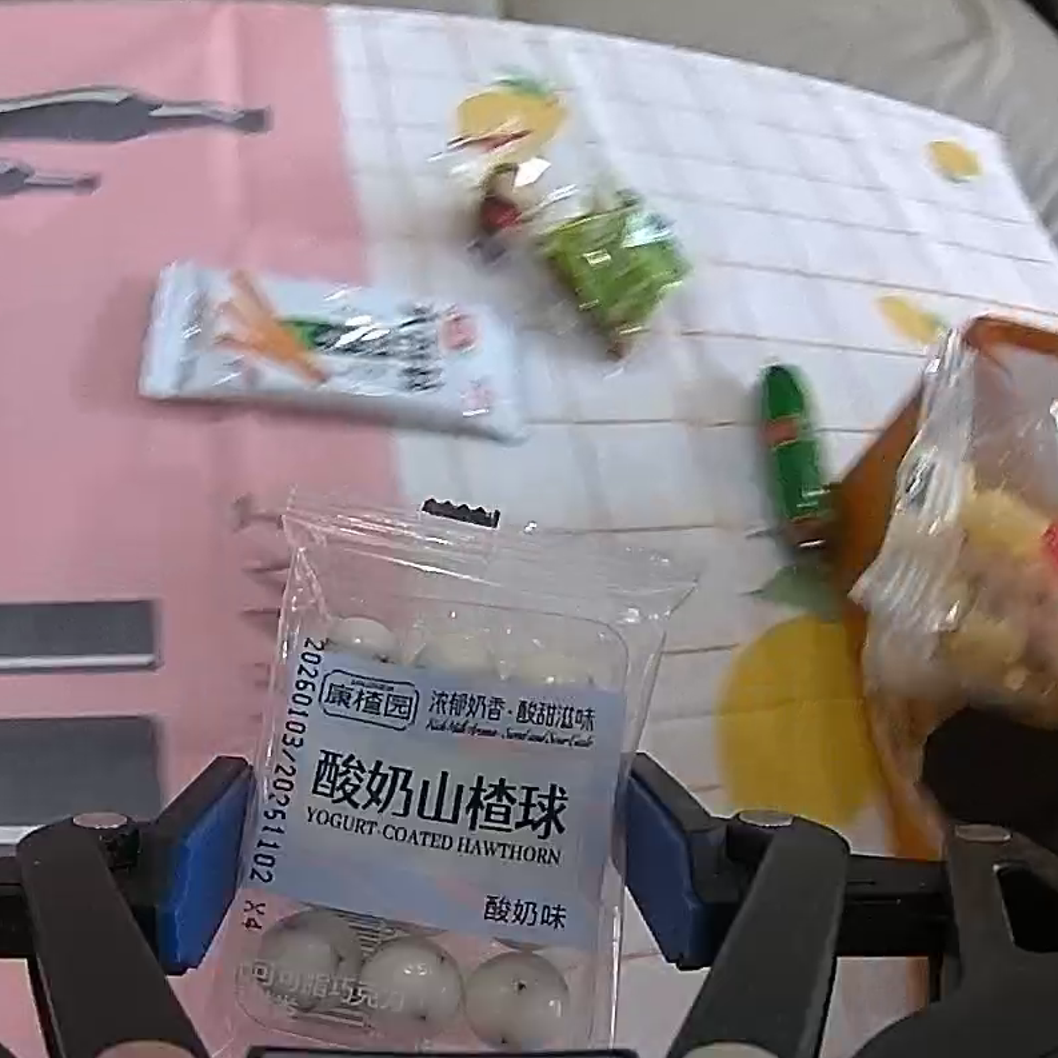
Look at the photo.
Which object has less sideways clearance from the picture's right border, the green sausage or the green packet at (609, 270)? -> the green sausage
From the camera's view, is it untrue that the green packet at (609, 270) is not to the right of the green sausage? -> no
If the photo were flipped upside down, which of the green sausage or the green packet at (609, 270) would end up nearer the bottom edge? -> the green packet
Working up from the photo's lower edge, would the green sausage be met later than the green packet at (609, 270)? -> no
